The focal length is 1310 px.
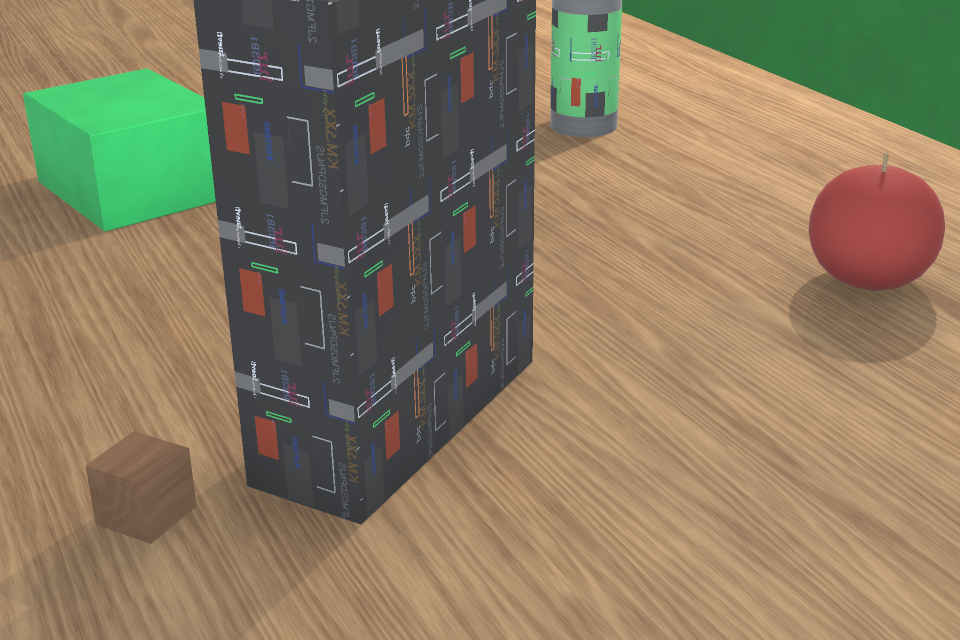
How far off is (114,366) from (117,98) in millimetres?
253

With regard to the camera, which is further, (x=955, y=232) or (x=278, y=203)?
(x=955, y=232)

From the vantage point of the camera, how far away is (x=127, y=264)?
766 millimetres

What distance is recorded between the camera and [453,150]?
0.537 metres

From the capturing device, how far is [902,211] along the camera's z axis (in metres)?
0.686

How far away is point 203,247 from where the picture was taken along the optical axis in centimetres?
78.7

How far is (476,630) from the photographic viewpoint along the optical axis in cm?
48.0

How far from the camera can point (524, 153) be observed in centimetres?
59.7

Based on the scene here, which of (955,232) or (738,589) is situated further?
(955,232)

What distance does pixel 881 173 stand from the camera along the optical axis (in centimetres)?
70.2

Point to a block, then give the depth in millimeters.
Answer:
[141, 486], 516 millimeters

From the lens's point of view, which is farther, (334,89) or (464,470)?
(464,470)

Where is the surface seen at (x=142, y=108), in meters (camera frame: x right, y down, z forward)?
(-0.212, -0.133, 0.824)

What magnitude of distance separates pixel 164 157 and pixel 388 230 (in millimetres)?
355

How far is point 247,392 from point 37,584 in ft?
0.358

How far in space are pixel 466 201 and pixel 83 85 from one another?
0.417m

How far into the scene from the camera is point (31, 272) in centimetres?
75.8

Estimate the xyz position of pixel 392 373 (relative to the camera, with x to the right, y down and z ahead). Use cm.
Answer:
(-3.5, 2.2, 53.3)
